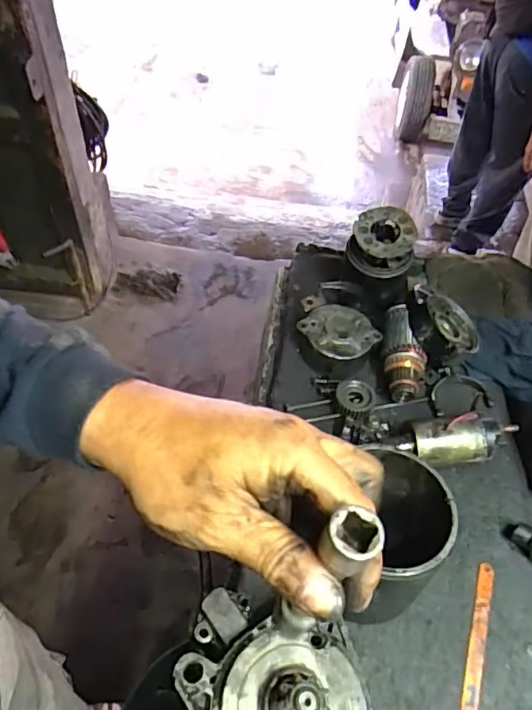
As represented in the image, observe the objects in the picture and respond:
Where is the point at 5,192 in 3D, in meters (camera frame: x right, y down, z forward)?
(-0.723, -0.450, 1.520)

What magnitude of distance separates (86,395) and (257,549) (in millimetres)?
106

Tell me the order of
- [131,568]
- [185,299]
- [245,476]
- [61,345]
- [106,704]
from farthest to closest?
[185,299] → [131,568] → [106,704] → [61,345] → [245,476]

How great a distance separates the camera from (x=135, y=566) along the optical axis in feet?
4.193

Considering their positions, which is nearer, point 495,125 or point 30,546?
point 30,546

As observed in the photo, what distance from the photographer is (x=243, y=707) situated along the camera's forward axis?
364 millimetres

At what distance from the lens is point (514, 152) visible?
2.017m

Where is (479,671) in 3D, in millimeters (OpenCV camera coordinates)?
(175, 259, 448)

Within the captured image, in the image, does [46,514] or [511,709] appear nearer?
[511,709]

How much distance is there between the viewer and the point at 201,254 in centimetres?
196.1

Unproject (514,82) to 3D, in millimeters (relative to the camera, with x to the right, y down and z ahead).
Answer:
(866, -952, 1912)

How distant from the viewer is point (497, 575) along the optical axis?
0.499 metres

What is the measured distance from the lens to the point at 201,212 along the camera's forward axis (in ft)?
8.051

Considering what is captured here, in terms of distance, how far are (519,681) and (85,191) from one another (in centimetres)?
147.8

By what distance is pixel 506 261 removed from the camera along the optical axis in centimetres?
75.2

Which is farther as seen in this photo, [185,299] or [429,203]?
[429,203]

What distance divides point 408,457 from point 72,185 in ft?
4.320

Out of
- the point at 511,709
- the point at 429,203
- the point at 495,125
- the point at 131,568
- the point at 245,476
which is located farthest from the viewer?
the point at 429,203

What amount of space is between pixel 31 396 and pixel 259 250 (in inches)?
84.51

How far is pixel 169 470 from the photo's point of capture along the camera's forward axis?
0.242 m

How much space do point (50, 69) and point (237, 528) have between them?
4.365ft

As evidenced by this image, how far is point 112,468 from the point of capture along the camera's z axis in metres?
0.254

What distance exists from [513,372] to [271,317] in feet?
0.975
